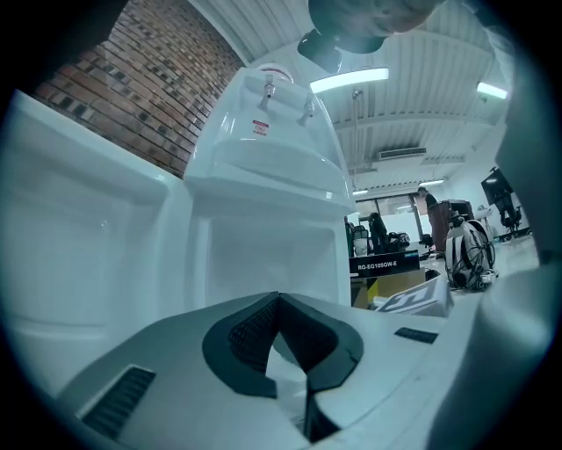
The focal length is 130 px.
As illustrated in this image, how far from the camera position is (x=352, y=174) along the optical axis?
3691 mm

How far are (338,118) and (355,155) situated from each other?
4.278ft

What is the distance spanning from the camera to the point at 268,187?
0.537 ft

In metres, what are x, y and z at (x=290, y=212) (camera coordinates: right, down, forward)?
(0.015, -0.016, 0.221)

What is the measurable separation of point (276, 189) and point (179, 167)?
566 millimetres

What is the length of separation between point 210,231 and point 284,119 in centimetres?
30.4

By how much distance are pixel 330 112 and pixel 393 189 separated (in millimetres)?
4121

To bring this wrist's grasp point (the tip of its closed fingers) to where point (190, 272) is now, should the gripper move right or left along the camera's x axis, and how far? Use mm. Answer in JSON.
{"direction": "left", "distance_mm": 115}

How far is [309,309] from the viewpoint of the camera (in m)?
0.073

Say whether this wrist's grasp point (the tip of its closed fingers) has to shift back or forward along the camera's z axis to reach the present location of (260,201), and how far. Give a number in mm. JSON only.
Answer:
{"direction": "forward", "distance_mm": 84}

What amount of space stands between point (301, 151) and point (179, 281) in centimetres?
22.1

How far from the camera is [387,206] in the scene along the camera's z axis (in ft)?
14.336

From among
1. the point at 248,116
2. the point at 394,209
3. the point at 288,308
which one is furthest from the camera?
the point at 394,209

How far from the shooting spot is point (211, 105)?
0.624 m

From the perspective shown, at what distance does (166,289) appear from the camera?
104mm

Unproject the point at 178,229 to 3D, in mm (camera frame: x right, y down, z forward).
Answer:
(-114, 9, 125)

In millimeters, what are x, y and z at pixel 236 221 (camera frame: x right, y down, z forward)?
(-63, 1, 181)

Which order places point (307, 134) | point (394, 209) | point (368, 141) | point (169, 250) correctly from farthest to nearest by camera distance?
point (394, 209), point (368, 141), point (307, 134), point (169, 250)

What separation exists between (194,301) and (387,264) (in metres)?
0.577

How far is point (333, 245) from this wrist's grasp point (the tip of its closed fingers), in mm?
183

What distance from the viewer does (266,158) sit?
158 millimetres

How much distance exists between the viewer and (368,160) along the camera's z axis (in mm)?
3195

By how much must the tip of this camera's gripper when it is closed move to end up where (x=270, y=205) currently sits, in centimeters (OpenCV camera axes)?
(-2.6, -7.9, 9.4)

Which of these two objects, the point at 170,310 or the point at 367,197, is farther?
the point at 367,197

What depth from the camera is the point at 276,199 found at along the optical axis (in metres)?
0.190

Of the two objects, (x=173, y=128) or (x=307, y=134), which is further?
(x=173, y=128)
